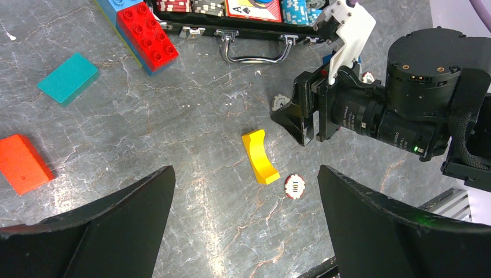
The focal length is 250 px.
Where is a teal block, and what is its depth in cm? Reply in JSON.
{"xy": [70, 78], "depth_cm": 24.7}
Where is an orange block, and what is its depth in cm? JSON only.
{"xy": [24, 169], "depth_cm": 22.6}
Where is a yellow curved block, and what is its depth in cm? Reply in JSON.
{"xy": [266, 173], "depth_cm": 36.0}
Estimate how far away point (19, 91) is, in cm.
24.7
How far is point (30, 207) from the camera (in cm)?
24.6
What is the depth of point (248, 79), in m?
0.376
